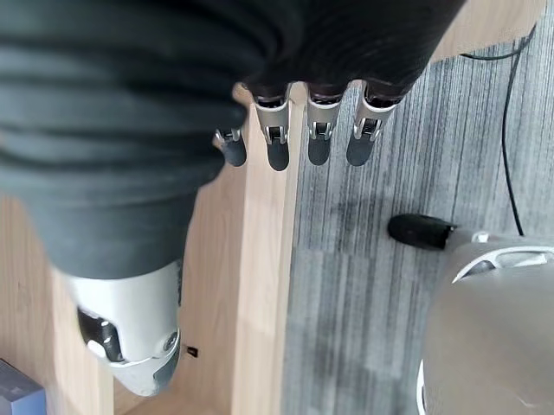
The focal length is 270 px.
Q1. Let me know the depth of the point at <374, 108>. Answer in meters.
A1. roughly 0.125 m

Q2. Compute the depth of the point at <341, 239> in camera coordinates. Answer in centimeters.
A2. roughly 61.6 cm

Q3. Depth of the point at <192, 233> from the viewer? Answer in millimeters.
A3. roughly 724 mm

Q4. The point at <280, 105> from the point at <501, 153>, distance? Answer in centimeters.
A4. roughly 54.8 cm

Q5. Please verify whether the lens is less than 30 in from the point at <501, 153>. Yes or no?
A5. yes

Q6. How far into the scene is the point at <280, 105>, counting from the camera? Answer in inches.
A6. roughly 5.0 in

